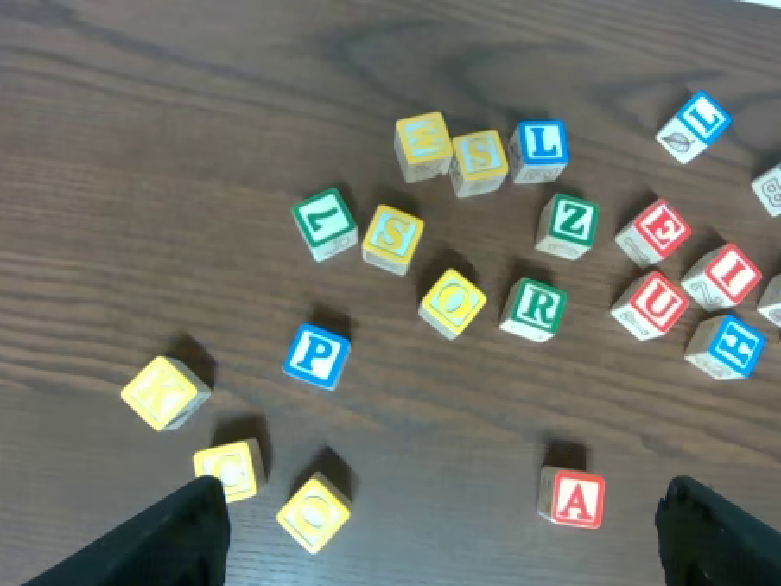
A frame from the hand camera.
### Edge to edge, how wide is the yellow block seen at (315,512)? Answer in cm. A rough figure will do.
I'd estimate 3 cm.

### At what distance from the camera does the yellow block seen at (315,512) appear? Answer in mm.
306 mm.

